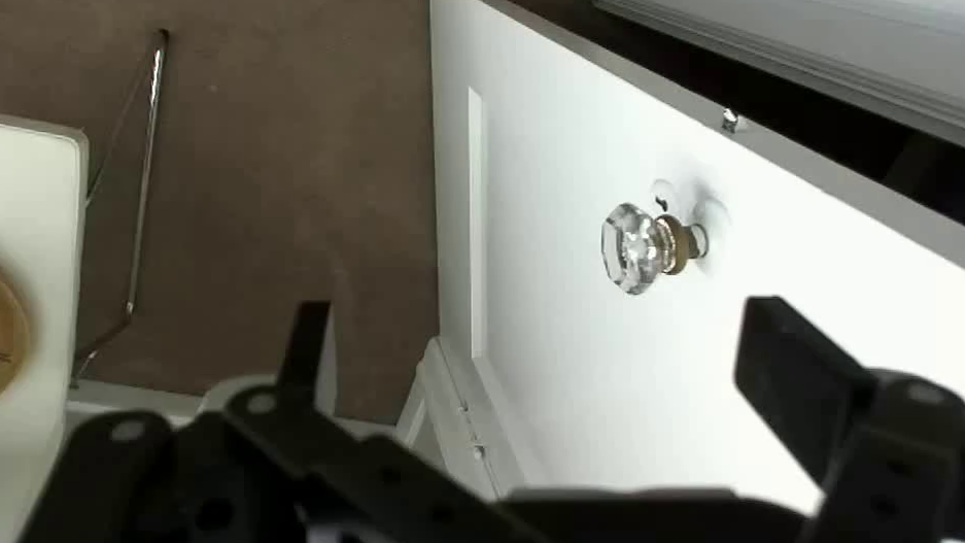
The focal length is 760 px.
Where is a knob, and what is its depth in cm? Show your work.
Location: (651, 244)
Edges: (602, 240), (684, 264)
Apparent span = sqrt((684 - 602)^2 + (264 - 240)^2) = 85 px
Physical span ≈ 5.0 cm
Distance = focal length * physical span / apparent span = 760 * 5.0 / 85 = 44.7 cm
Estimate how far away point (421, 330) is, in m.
1.499
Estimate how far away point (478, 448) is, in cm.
112.0
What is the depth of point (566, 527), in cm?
9.1
